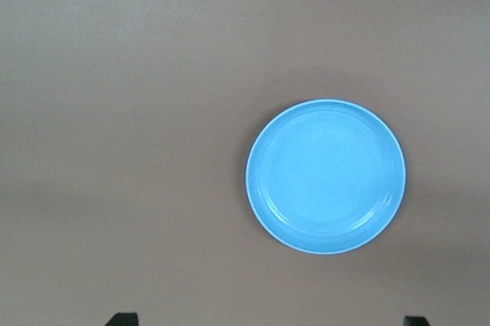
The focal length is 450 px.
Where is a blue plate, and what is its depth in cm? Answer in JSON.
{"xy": [327, 163], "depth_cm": 56.7}
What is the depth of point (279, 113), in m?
0.559
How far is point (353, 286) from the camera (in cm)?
60.7
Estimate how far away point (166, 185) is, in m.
0.573
